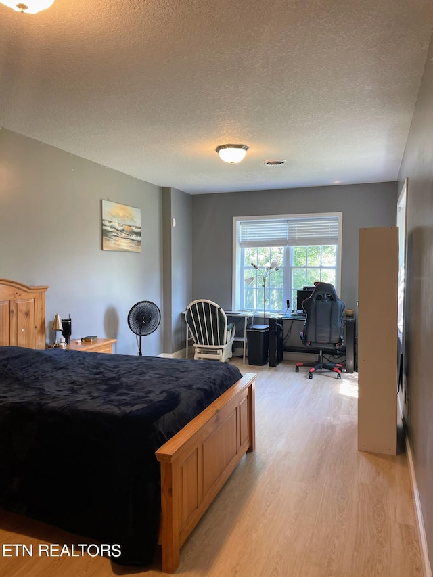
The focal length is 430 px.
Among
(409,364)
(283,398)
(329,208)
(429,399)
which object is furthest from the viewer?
(329,208)

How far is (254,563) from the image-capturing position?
78.0 inches

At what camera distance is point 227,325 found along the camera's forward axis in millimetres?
5766

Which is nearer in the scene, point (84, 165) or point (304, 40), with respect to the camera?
point (304, 40)

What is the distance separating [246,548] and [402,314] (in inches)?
101

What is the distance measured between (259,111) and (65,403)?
2396 millimetres

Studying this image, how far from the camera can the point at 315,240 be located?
6.23 meters

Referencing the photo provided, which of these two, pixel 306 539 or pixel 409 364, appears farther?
pixel 409 364

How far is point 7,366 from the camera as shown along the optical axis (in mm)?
2799

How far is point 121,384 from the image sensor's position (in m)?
2.55

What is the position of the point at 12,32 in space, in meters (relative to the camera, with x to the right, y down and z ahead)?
(-1.01, -1.27, 2.12)

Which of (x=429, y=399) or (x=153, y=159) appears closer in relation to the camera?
(x=429, y=399)

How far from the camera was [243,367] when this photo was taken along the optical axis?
5844 mm

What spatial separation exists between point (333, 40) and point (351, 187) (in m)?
3.99

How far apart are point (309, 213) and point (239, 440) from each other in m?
4.09

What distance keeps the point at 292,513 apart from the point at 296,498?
17 centimetres

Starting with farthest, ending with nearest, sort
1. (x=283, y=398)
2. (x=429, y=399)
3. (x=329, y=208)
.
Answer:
(x=329, y=208) → (x=283, y=398) → (x=429, y=399)

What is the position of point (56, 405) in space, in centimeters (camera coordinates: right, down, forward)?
(-80, 59, 215)

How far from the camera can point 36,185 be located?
3.89 meters

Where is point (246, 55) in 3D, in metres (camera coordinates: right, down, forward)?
(0.16, -1.27, 2.33)

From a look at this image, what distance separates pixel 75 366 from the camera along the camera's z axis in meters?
3.02

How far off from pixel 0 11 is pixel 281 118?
203 cm

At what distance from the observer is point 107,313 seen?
4922 millimetres
